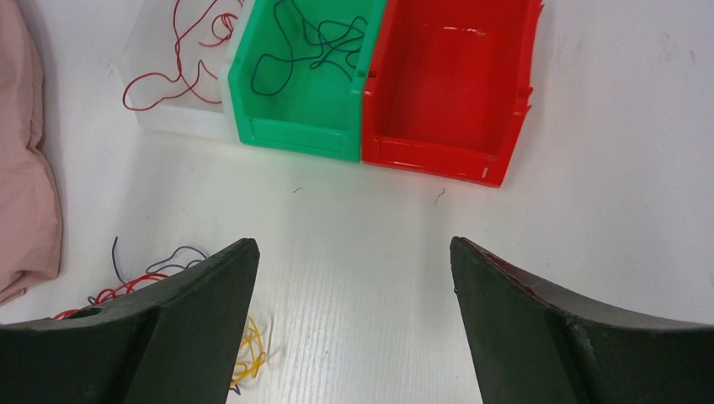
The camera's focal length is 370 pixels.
the green tray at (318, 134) horizontal side vs hand - left
end effector tip to the pink cloth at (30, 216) distance - 17.1 inches
remaining stroke from the gripper tips to the green tray - 6.6 inches
